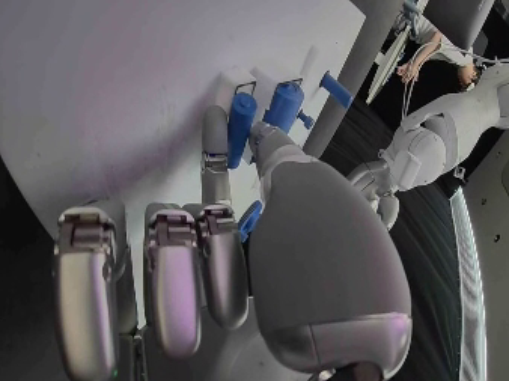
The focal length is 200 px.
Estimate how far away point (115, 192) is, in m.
0.103
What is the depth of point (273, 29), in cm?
12.5
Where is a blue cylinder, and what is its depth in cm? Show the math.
Position in the image: (283, 109)
Edges: (272, 100), (299, 111)
Apparent size = √((299 − 272)² + (111 − 100)²) = 29 px
Physical size ≈ 2.2 cm
Distance from the camera = focal length × physical size ÷ apparent size = 200 × 2.2 ÷ 29 = 15.2 cm
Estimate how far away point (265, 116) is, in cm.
15.1
